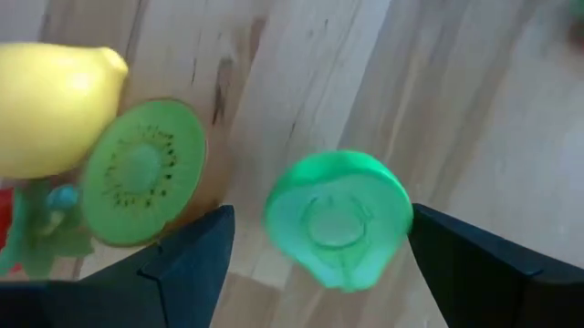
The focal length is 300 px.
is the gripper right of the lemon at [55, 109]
Yep.
